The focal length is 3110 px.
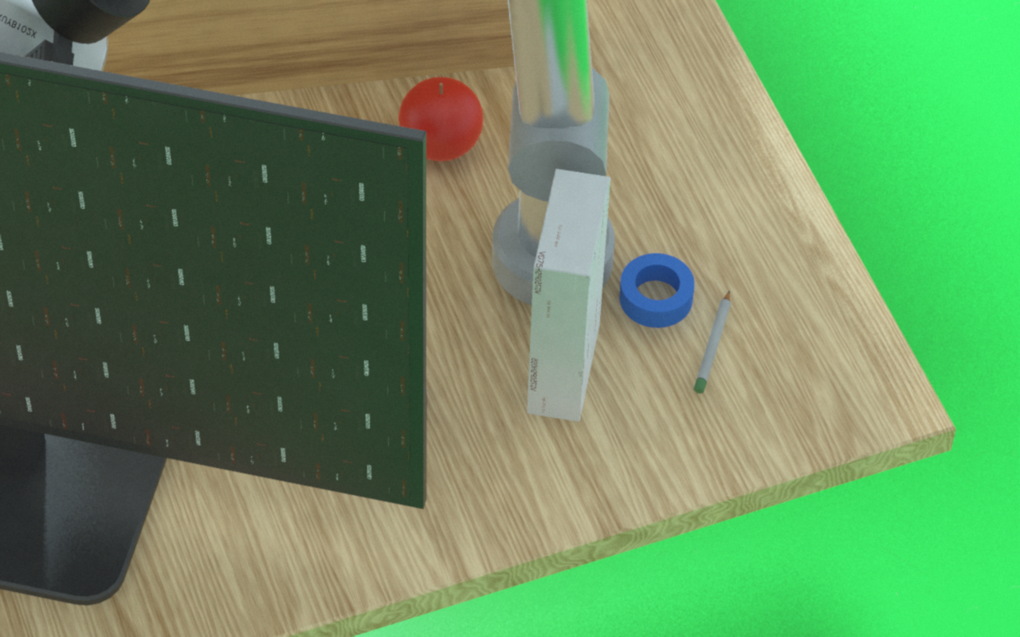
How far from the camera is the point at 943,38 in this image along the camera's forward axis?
11.007 feet

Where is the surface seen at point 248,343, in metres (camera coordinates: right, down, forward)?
(-0.162, 0.016, 1.920)

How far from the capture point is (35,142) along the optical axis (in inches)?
71.13

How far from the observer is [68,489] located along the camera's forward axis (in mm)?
2107

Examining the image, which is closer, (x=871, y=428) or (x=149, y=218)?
(x=149, y=218)

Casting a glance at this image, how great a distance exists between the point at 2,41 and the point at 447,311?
38.4cm

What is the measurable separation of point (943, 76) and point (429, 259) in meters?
1.22

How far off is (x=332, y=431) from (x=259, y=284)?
0.15 m

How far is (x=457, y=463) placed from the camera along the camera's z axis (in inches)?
84.19

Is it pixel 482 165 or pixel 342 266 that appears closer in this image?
pixel 342 266

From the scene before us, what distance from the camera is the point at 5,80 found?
1.77m

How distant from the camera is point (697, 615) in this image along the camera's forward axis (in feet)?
9.56

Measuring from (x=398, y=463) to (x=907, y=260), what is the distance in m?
1.28

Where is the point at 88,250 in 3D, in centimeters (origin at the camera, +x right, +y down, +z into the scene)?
(-25.5, -4.1, 188.0)

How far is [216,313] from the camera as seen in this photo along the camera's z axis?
190.2 cm

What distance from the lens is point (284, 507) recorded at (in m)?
2.11

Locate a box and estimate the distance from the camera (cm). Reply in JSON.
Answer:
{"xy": [567, 294], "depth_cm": 204.7}

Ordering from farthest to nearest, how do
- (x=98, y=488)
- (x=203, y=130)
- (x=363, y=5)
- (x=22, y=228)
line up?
(x=363, y=5)
(x=98, y=488)
(x=22, y=228)
(x=203, y=130)
